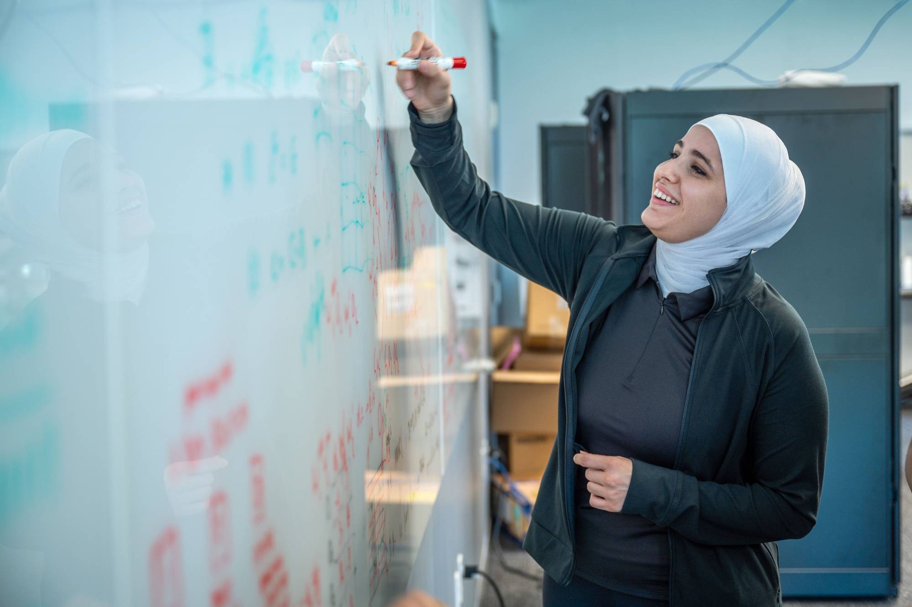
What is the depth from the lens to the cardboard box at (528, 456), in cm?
306.8
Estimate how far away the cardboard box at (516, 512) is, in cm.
286.1
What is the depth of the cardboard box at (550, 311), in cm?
322.9
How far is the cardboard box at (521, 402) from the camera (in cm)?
301.2
